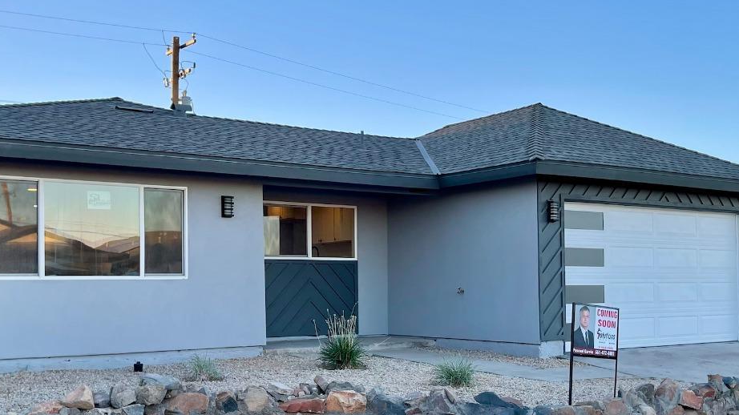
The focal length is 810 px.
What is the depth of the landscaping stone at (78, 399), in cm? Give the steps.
Edges: (61, 399), (94, 399)
Physical size: about 23.2 cm
Apparent size = 94 - 61 = 33 px
Distance = focal length * physical size / apparent size = 810 * 23.2 / 33 = 569.5 cm
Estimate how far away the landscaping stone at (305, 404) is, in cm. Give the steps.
Edges: (279, 406), (325, 406)
Physical size: about 35.1 cm
Apparent size = 325 - 279 = 46 px
Distance = focal length * physical size / apparent size = 810 * 35.1 / 46 = 618.1 cm
